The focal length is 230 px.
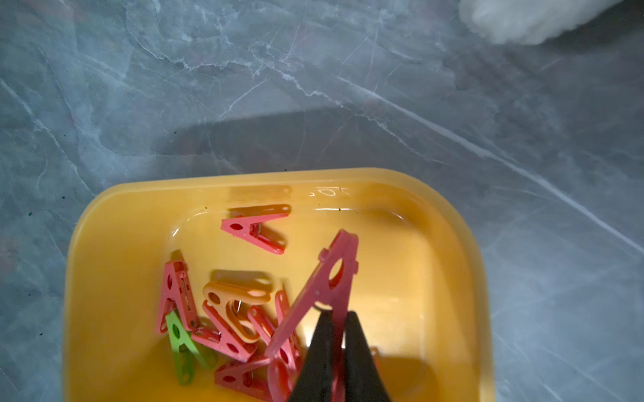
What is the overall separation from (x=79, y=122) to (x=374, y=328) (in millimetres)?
354

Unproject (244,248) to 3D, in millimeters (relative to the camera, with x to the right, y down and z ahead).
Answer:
(-72, 41, 187)

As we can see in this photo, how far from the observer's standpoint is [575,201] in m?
0.142

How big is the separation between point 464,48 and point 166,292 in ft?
0.948

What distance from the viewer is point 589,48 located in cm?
14.3

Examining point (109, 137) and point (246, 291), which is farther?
point (109, 137)

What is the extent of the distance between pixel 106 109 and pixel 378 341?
0.332 meters

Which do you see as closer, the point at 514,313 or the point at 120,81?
the point at 514,313

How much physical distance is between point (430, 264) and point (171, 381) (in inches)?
8.36

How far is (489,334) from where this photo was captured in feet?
0.305

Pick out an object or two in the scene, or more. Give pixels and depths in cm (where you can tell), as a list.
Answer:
- storage box (244, 180)
- red clothespin (320, 278): 9.6 cm

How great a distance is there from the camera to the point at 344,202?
16.7 cm

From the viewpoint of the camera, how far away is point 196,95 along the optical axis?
209mm

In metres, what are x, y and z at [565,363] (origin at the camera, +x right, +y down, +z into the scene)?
(0.145, 0.098, 0.139)

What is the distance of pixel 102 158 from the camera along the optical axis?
23.2cm

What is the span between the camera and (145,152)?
0.722 ft

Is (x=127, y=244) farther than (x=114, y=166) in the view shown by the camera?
No

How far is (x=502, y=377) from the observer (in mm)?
147
